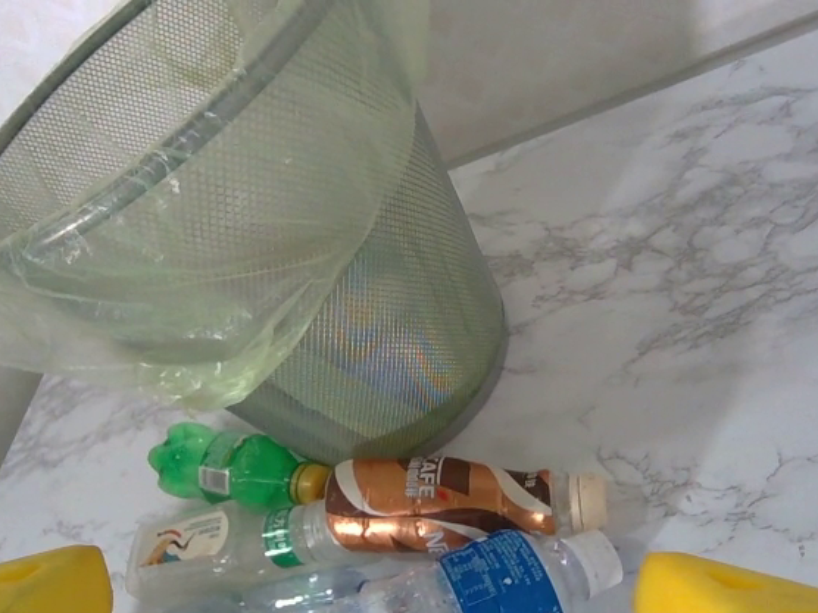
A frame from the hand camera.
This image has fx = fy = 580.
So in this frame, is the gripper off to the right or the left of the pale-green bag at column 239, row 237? Right.
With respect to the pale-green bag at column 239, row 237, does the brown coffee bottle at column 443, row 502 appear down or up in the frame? Down.
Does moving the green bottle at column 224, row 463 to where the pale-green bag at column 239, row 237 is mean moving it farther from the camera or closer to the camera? Closer.
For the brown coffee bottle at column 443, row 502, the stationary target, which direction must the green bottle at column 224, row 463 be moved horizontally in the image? Right.
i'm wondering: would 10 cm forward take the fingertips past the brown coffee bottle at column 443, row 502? No.
